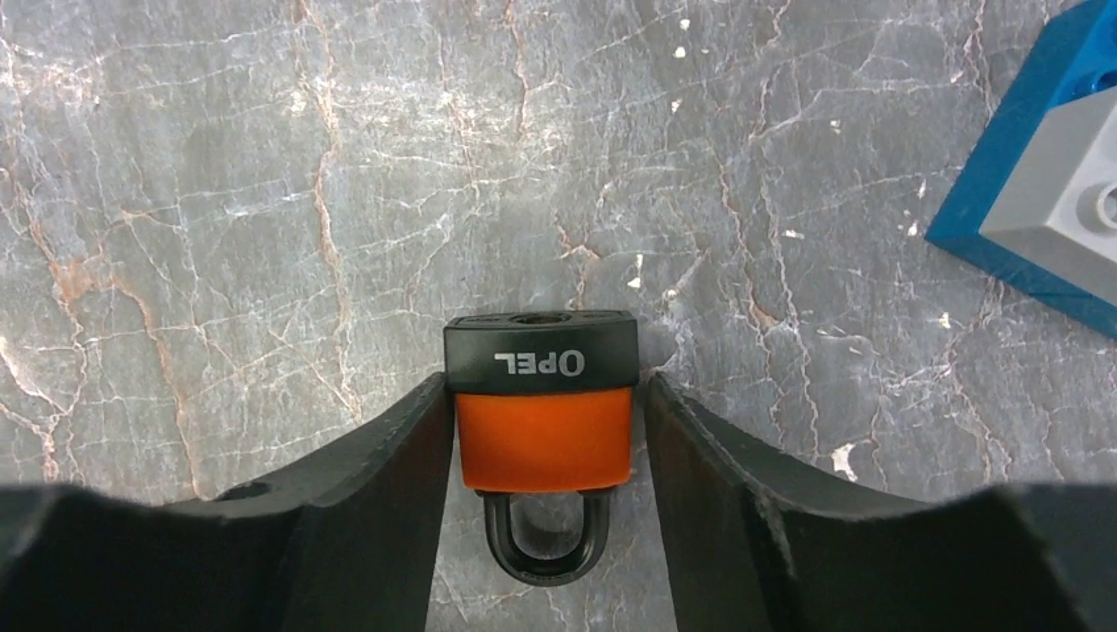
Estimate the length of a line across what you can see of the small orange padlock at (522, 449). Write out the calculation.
Physical span ≈ 4.0 cm
Endpoints: (462, 452), (629, 445)
Apparent span = √((629 − 462)² + (452 − 445)²) = 167 px
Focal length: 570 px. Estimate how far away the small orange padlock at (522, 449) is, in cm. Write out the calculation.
Depth = focal length × physical span / apparent span = 570 × 4.0 / 167 = 13.7 cm
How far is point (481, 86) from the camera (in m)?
0.15
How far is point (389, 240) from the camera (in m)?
0.15
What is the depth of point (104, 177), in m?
0.15
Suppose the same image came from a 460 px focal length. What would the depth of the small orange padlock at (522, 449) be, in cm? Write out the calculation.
Depth = focal length × physical span / apparent span = 460 × 4.0 / 167 = 11.0 cm
